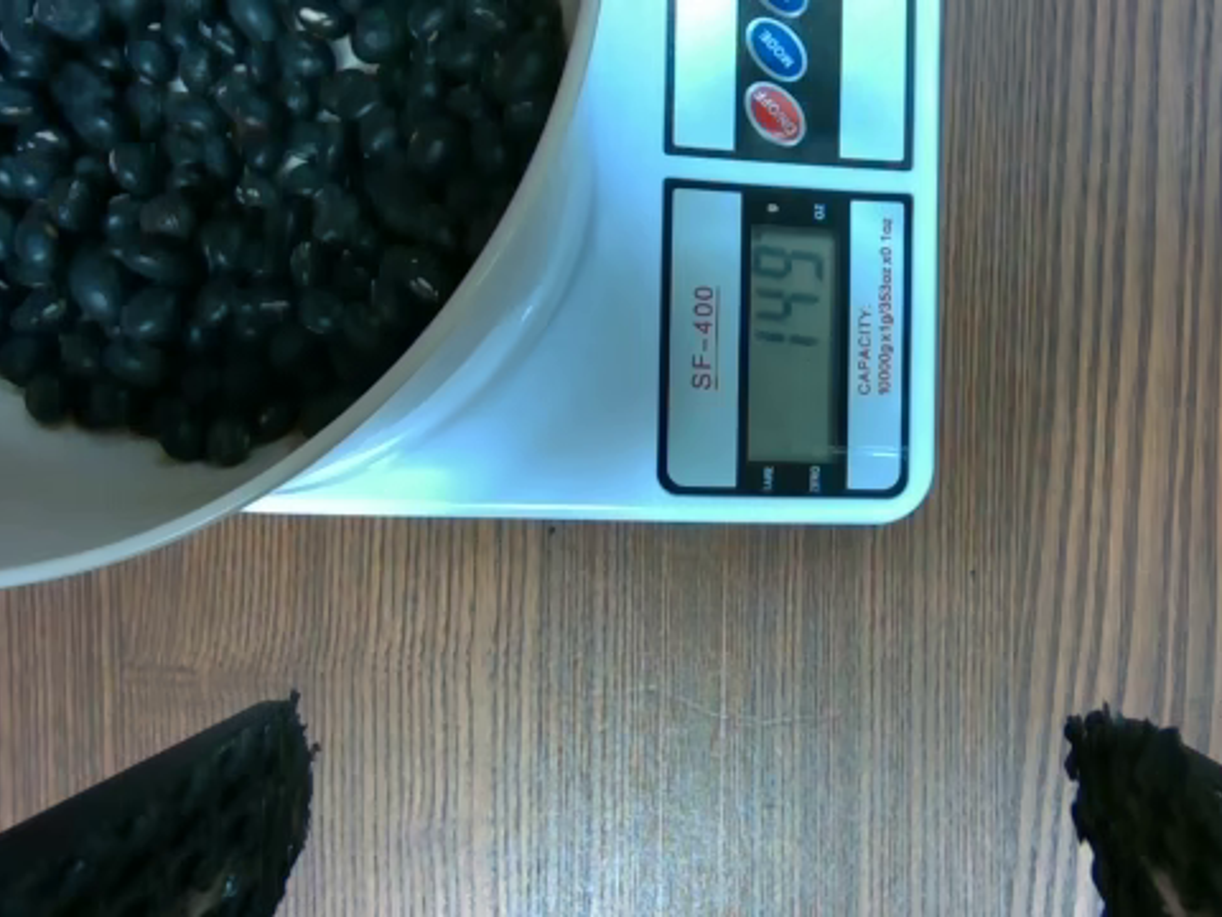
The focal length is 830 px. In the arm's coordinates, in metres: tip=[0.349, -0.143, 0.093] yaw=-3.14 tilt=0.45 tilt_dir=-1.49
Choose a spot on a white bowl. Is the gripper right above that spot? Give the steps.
White bowl: at (29, 500)
Going straight down, the gripper lands at: (724, 599)
Offset right in the image ≈ -0.107 m
Offset up in the image ≈ 0.026 m
Image right, in the arm's axes = (cos(yaw), sin(yaw)) = (cos(-3.14), sin(-3.14)) = (-1.000, -0.002)
Image up, in the arm's axes = (-sin(yaw), cos(yaw)) = (0.002, -1.000)
Move = offset right · image right + offset up · image up = -0.107 · (-1.000, -0.002) + 0.026 · (0.002, -1.000) = (0.107, -0.026) m
Goal = tip + move = (0.349, -0.143) + (0.107, -0.026) = (0.456, -0.169) m
Distance to move = √(0.107² + (-0.026)²) = 0.110 m
Lined up (within 0.02 m)? 0.110 ≥ 0.02, so no
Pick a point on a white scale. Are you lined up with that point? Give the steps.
White scale: at (714, 396)
Going straight down, the gripper lands at: (724, 599)
Offset right in the image ≈ -0.003 m
Offset up in the image ≈ 0.047 m
Image right, in the arm's axes = (cos(yaw), sin(yaw)) = (cos(-3.14), sin(-3.14)) = (-1.000, -0.002)
Image up, in the arm's axes = (-sin(yaw), cos(yaw)) = (0.002, -1.000)
Move = offset right · image right + offset up · image up = -0.003 · (-1.000, -0.002) + 0.047 · (0.002, -1.000) = (0.003, -0.047) m
Goal = tip + move = (0.349, -0.143) + (0.003, -0.047) = (0.352, -0.190) m
Distance to move = √(0.003² + (-0.047)²) = 0.047 m
Lined up (within 0.02 m)? 0.047 ≥ 0.02, so no
